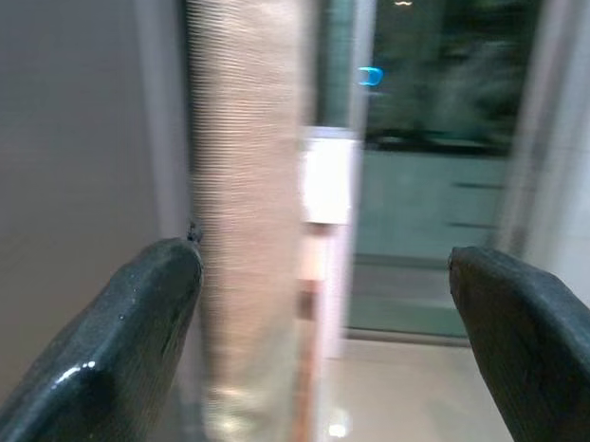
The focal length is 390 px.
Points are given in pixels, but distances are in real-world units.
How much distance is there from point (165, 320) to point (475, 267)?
6.5cm

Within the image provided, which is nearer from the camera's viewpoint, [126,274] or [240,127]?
[126,274]

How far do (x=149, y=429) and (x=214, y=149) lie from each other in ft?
0.252

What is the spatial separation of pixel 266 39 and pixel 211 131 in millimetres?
35

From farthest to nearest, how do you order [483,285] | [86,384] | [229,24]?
[229,24]
[483,285]
[86,384]

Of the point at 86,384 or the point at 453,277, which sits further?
the point at 453,277

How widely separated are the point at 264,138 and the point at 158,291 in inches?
2.78

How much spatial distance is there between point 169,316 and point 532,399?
0.065 metres

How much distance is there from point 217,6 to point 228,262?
3.04 inches

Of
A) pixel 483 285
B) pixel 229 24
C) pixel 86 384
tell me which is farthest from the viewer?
pixel 229 24

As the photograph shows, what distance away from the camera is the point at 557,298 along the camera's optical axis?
0.067m

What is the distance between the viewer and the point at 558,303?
0.065 metres

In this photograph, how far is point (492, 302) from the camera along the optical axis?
0.251ft

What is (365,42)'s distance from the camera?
1.069 metres

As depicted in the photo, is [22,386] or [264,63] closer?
[22,386]

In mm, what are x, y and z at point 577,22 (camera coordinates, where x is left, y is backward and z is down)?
(-760, -1039, -536)

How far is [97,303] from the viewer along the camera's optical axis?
0.218ft

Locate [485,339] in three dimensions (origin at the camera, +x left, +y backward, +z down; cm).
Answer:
(-3.9, -7.8, 2.4)

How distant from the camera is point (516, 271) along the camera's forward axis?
0.241 feet

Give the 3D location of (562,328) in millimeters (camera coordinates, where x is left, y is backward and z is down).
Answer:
(-42, -61, 17)

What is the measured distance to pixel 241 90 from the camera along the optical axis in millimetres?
120

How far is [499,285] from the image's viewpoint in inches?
2.95

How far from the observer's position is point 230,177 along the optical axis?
0.399 ft
